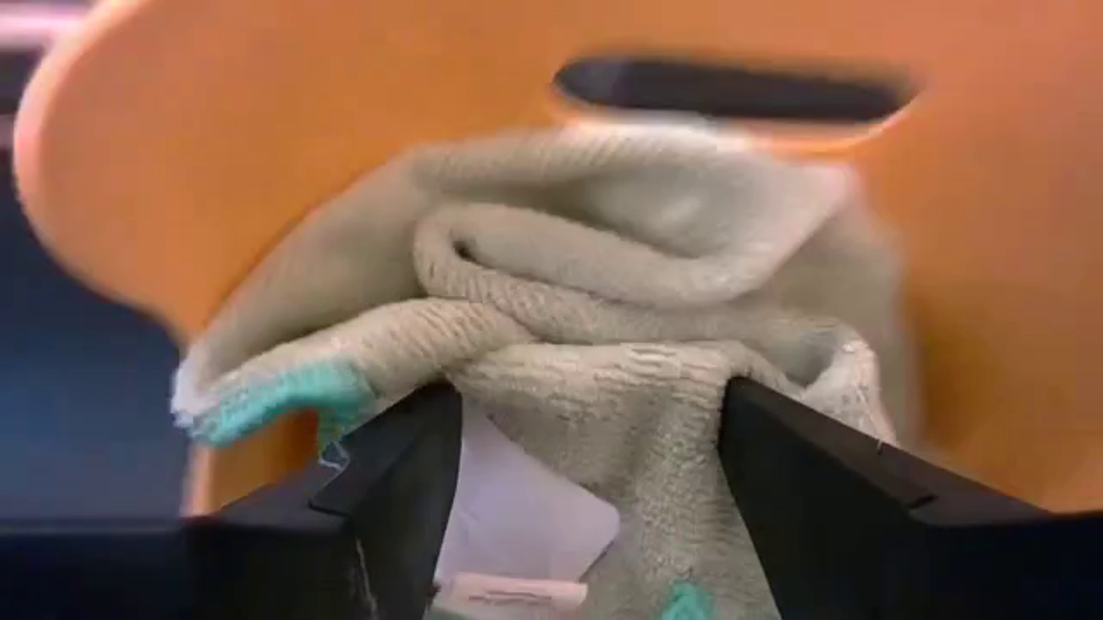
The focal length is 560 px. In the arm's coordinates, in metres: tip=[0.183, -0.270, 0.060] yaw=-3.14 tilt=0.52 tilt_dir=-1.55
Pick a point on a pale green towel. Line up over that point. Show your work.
Pale green towel: at (638, 295)
Going straight down, the gripper lands at: (603, 406)
Gap right in the image ~ 0.006 m
Gap up in the image ~ 0.020 m
Image right, in the arm's axes = (cos(yaw), sin(yaw)) = (cos(-3.14), sin(-3.14)) = (-1.000, -0.002)
Image up, in the arm's axes = (-sin(yaw), cos(yaw)) = (0.002, -1.000)
Move = gap right * image right + gap up * image up = 0.006 * (-1.000, -0.002) + 0.020 * (0.002, -1.000) = (-0.006, -0.020) m
New position = tip + move = (0.183, -0.270) + (-0.006, -0.020) = (0.177, -0.290) m
Distance to move = sqrt((-0.006)**2 + (-0.020)**2) = 0.021 m
Lined up already (within 0.02 m)? 0.021 >= 0.02, so no
